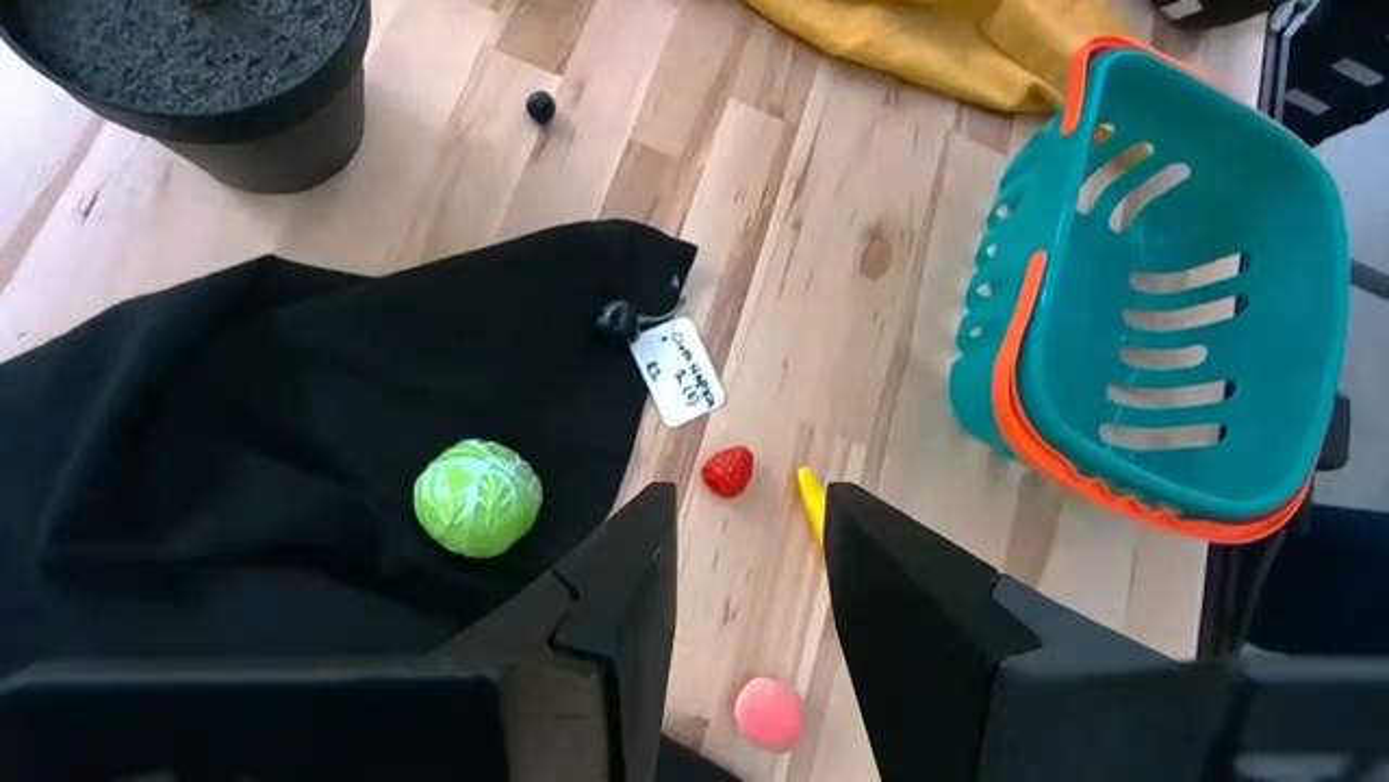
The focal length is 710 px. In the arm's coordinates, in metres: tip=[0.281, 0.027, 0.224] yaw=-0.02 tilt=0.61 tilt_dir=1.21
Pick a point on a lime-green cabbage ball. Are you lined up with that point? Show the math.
Lime-green cabbage ball: pixel (480, 496)
Going straight down, the gripper lands at: (609, 546)
Error right in the picture ≈ -0.057 m
Error up in the picture ≈ 0.019 m
Picture right, in the arm's axes = (cos(yaw), sin(yaw)) = (cos(-0.02), sin(-0.02)) = (1.000, -0.020)
Picture up, in the arm's axes = (-sin(yaw), cos(yaw)) = (0.020, 1.000)
Move = error right · picture right + error up · picture up = -0.057 · (1.000, -0.020) + 0.019 · (0.020, 1.000) = (-0.057, 0.020) m
Goal = tip + move = (0.281, 0.027) + (-0.057, 0.020) = (0.224, 0.047) m
Distance to move = √((-0.057)² + 0.020²) = 0.060 m
Lined up (within 0.02 m)? 0.060 ≥ 0.02, so no
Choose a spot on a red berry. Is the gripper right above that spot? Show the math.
Red berry: pixel (725, 470)
Going straight down, the gripper lands at: (609, 546)
Error right in the picture ≈ 0.054 m
Error up in the picture ≈ 0.036 m
Picture right, in the arm's axes = (cos(yaw), sin(yaw)) = (cos(-0.02), sin(-0.02)) = (1.000, -0.020)
Picture up, in the arm's axes = (-sin(yaw), cos(yaw)) = (0.020, 1.000)
Move = error right · picture right + error up · picture up = 0.054 · (1.000, -0.020) + 0.036 · (0.020, 1.000) = (0.055, 0.035) m
Goal = tip + move = (0.281, 0.027) + (0.055, 0.035) = (0.336, 0.062) m
Distance to move = √(0.055² + 0.035²) = 0.065 m
Lined up (within 0.02 m)? 0.065 ≥ 0.02, so no
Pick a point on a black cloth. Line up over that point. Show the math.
Black cloth: pixel (228, 422)
Going straight down, the gripper lands at: (609, 546)
Error right in the picture ≈ -0.162 m
Error up in the picture ≈ 0.049 m
Picture right, in the arm's axes = (cos(yaw), sin(yaw)) = (cos(-0.02), sin(-0.02)) = (1.000, -0.020)
Picture up, in the arm's axes = (-sin(yaw), cos(yaw)) = (0.020, 1.000)
Move = error right · picture right + error up · picture up = -0.162 · (1.000, -0.020) + 0.049 · (0.020, 1.000) = (-0.161, 0.052) m
Goal = tip + move = (0.281, 0.027) + (-0.161, 0.052) = (0.120, 0.079) m
Distance to move = √((-0.161)² + 0.052²) = 0.169 m
Already lined up (within 0.02 m)? 0.169 ≥ 0.02, so no
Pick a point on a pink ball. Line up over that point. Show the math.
Pink ball: pixel (769, 707)
Going straight down, the gripper lands at: (609, 546)
Error right in the picture ≈ 0.074 m
Error up in the picture ≈ -0.074 m
Picture right, in the arm's axes = (cos(yaw), sin(yaw)) = (cos(-0.02), sin(-0.02)) = (1.000, -0.020)
Picture up, in the arm's axes = (-sin(yaw), cos(yaw)) = (0.020, 1.000)
Move = error right · picture right + error up · picture up = 0.074 · (1.000, -0.020) + (-0.074) · (0.020, 1.000) = (0.073, -0.075) m
Goal = tip + move = (0.281, 0.027) + (0.073, -0.075) = (0.354, -0.048) m
Distance to move = √(0.073² + (-0.075)²) = 0.105 m
Already lined up (within 0.02 m)? 0.105 ≥ 0.02, so no
